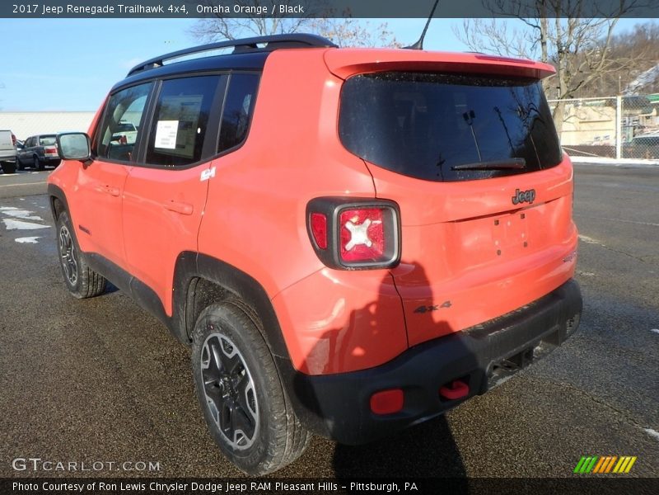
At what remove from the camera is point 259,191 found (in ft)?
7.57

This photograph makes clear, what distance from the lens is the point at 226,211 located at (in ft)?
8.09

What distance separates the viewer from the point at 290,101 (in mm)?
2328

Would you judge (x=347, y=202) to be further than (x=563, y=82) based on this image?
No

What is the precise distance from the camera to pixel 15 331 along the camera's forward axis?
4.44 meters

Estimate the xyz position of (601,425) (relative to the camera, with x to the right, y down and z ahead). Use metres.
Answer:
(1.41, 0.92, 2.90)

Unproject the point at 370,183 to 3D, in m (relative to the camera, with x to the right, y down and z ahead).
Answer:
(0.15, -0.24, 2.07)

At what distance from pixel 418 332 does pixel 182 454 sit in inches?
54.7

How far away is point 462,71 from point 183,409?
2304 millimetres

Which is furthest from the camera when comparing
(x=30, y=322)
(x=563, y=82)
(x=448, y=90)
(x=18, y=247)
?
(x=563, y=82)

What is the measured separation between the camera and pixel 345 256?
2062mm

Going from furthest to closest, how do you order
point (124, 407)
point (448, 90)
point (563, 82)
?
point (563, 82) > point (124, 407) > point (448, 90)

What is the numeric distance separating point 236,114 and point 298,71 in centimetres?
44

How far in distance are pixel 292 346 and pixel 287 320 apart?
10 centimetres

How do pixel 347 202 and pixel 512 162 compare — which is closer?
pixel 347 202

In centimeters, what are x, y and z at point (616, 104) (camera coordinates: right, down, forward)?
(1008, -502, 1961)

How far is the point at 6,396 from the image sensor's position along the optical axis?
3.36 m

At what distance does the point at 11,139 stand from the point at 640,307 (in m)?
27.5

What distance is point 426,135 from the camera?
7.49 ft

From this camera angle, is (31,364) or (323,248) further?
(31,364)

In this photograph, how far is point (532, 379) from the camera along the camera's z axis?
3410 mm

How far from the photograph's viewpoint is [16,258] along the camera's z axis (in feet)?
23.0

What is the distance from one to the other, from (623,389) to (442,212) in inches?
74.2
